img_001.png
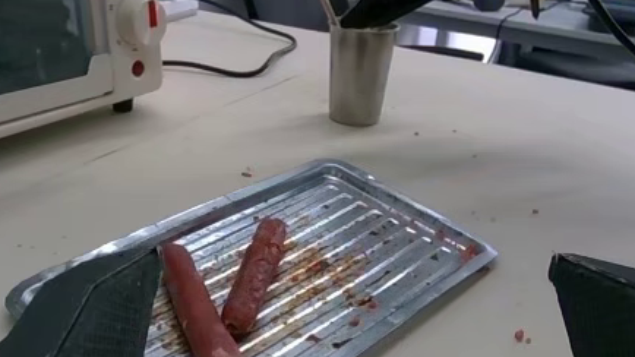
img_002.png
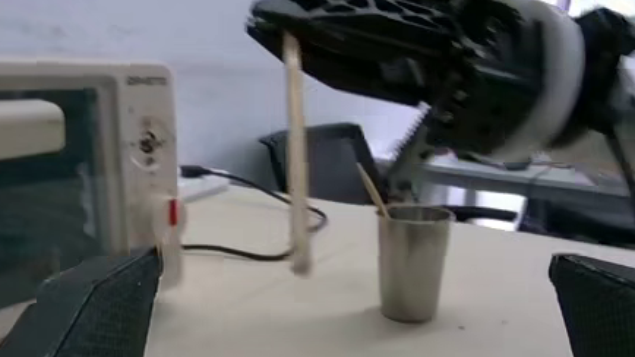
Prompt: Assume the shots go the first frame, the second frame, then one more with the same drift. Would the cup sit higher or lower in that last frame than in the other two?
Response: lower

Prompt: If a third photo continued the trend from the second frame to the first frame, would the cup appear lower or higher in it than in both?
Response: higher

